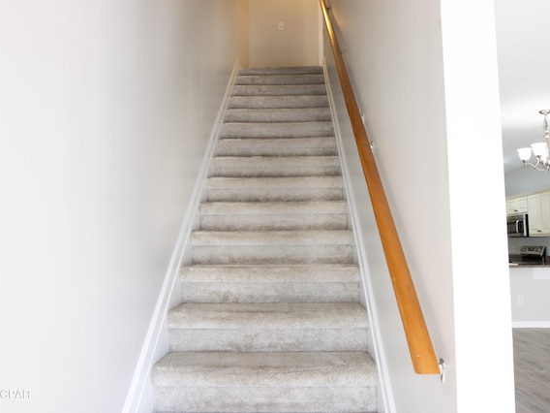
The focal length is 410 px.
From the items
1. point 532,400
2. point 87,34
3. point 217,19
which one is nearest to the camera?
point 87,34

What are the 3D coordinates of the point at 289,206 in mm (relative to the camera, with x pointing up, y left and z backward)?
(-3, -97, -2835)

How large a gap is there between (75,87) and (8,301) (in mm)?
650

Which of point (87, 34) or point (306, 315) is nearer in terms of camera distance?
point (87, 34)

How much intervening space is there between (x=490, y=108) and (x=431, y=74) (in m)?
0.20

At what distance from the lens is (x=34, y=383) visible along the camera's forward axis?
104 cm

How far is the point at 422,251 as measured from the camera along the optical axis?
131cm

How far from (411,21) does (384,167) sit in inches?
24.0

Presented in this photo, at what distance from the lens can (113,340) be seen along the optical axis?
1484 millimetres

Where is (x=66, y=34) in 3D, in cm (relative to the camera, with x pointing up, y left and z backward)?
(50, 61, -120)

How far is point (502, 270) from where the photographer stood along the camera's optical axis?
1054 mm

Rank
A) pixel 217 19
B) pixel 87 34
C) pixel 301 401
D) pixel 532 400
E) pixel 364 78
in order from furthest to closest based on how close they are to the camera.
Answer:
pixel 217 19 > pixel 532 400 > pixel 364 78 > pixel 301 401 > pixel 87 34

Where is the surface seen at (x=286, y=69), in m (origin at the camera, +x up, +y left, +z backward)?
(1.69, -0.14, -5.08)

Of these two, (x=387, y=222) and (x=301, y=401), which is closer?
(x=387, y=222)

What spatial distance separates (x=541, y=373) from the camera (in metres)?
3.40

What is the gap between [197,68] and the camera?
2.93m

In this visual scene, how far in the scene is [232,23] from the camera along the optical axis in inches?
194

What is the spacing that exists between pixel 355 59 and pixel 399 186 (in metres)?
1.39

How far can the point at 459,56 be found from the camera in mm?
1096

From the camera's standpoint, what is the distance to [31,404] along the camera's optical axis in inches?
40.5

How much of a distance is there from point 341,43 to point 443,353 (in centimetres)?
283

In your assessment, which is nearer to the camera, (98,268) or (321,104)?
(98,268)

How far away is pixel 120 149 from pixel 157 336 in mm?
893
